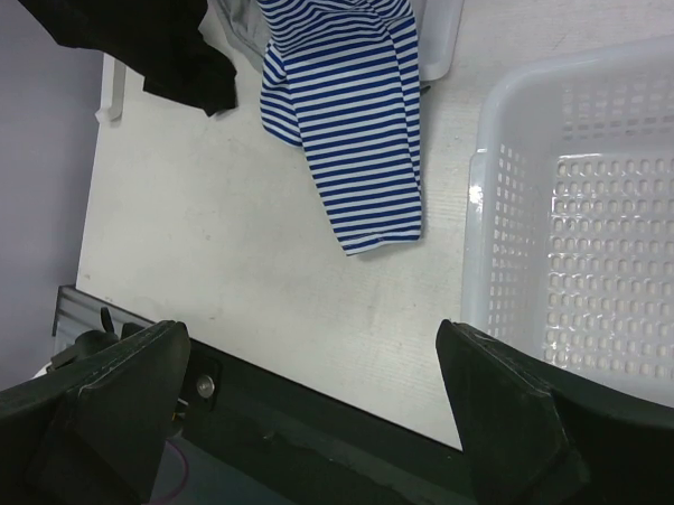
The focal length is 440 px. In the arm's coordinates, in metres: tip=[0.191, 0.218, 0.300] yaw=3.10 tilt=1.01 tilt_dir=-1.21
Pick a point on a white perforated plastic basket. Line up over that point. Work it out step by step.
White perforated plastic basket: at (568, 278)
Going straight down, the gripper lands at: (479, 294)
Gap right in the picture ≈ 0.072 m
Gap up in the picture ≈ 0.016 m
Picture right, in the arm's axes = (cos(yaw), sin(yaw)) = (cos(3.10), sin(3.10)) = (-0.999, 0.042)
Picture up, in the arm's axes = (-sin(yaw), cos(yaw)) = (-0.042, -0.999)
Move = gap right × picture right + gap up × picture up = 0.072 × (-0.999, 0.042) + 0.016 × (-0.042, -0.999) = (-0.073, -0.013) m
New position = tip + move = (0.191, 0.218) + (-0.073, -0.013) = (0.118, 0.205) m
Distance to move = √((-0.073)² + (-0.013)²) = 0.074 m
Lined up already (within 0.02 m)? 0.074 ≥ 0.02, so no
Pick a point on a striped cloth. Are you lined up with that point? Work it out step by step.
Striped cloth: at (339, 91)
Going straight down, the gripper lands at: (479, 294)
Gap right in the picture ≈ -0.115 m
Gap up in the picture ≈ 0.192 m
Picture right, in the arm's axes = (cos(yaw), sin(yaw)) = (cos(3.10), sin(3.10)) = (-0.999, 0.042)
Picture up, in the arm's axes = (-sin(yaw), cos(yaw)) = (-0.042, -0.999)
Move = gap right × picture right + gap up × picture up = -0.115 × (-0.999, 0.042) + 0.192 × (-0.042, -0.999) = (0.107, -0.197) m
New position = tip + move = (0.191, 0.218) + (0.107, -0.197) = (0.298, 0.021) m
Distance to move = √(0.107² + (-0.197)²) = 0.224 m
Lined up (within 0.02 m)? 0.224 ≥ 0.02, so no
